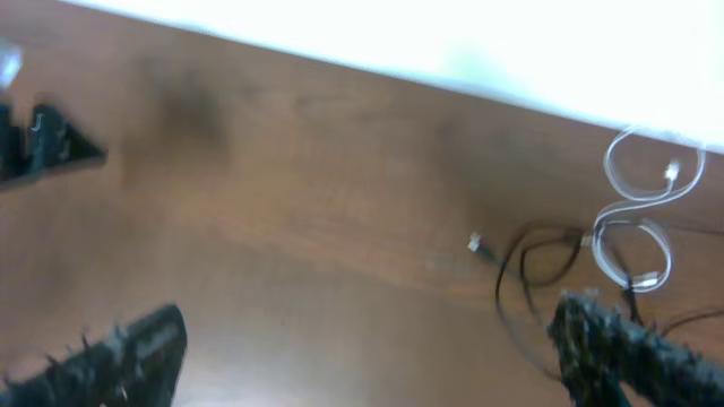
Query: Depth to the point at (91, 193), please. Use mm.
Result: 540 mm.
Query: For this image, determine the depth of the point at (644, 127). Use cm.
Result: 59.5 cm.
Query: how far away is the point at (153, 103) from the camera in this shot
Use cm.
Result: 60.1 cm.
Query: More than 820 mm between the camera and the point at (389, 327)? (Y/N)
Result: N.
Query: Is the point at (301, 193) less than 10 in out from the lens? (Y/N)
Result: N.
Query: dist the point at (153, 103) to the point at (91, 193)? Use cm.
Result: 17.3 cm.
